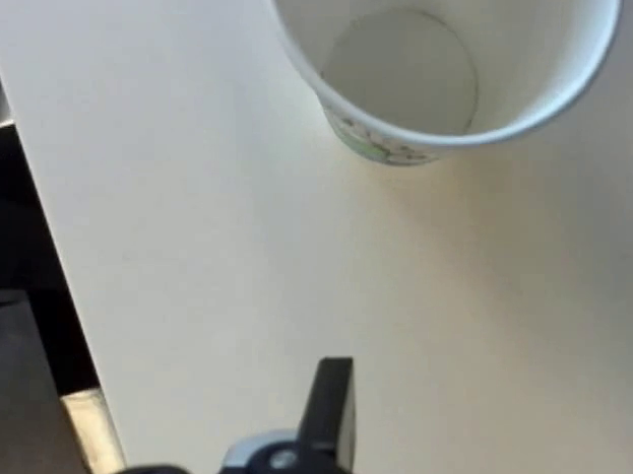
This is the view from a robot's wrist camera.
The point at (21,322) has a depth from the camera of 1174 mm.
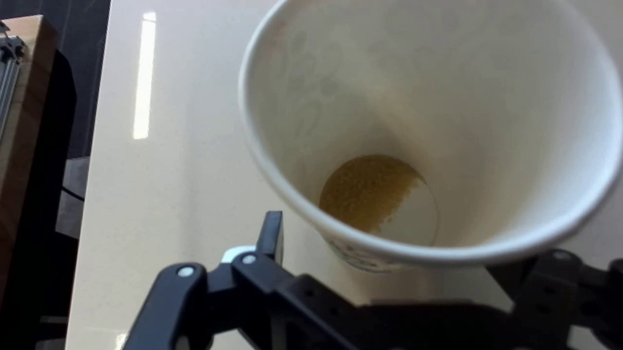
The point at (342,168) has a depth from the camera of 189 mm.
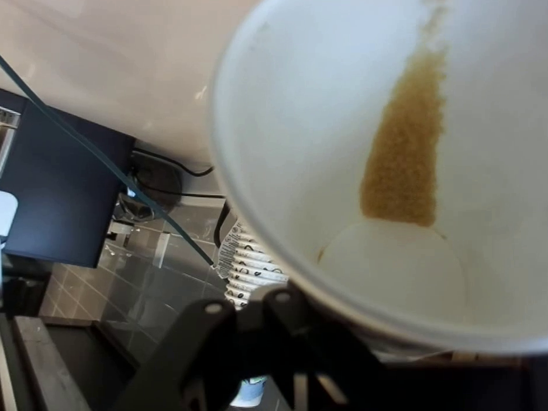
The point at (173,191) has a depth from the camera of 1390 mm.
